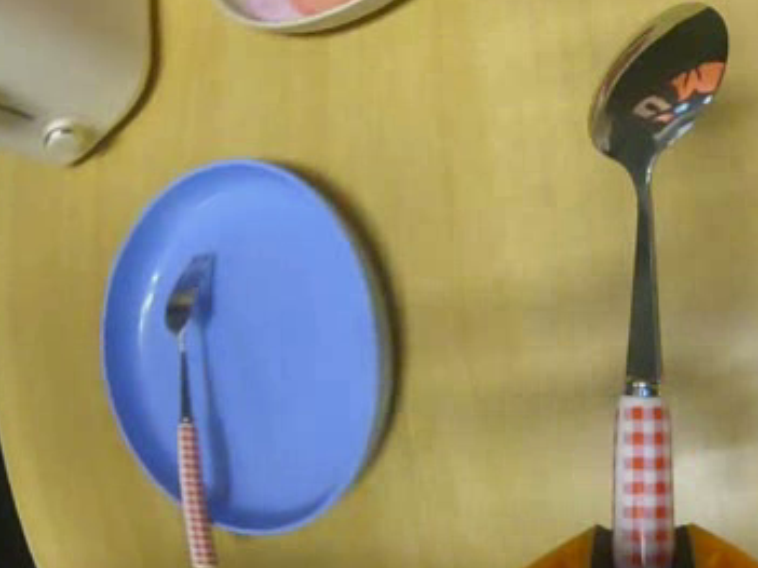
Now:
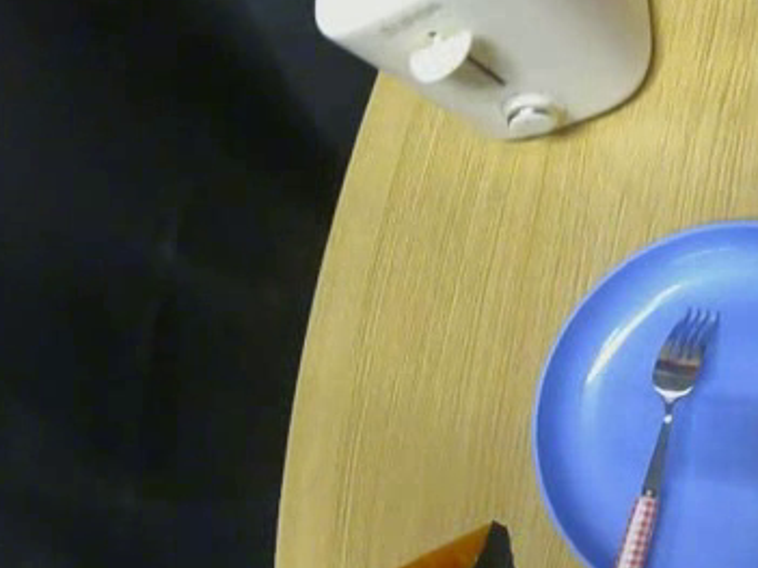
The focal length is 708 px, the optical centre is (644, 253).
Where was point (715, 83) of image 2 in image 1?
[199, 63]
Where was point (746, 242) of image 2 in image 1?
[204, 185]
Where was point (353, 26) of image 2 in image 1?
out of view
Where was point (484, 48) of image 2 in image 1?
out of view
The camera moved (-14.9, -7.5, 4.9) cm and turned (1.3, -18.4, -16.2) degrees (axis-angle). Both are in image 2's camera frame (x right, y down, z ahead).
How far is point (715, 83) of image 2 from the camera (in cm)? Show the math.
Match in image 1: (199, 63)
Lens distortion: too large to triangulate
Estimated depth ≈ 39.3 cm
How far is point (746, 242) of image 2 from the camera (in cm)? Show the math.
Match in image 1: (204, 185)
Lens distortion: too large to triangulate
Estimated depth ≈ 33.7 cm
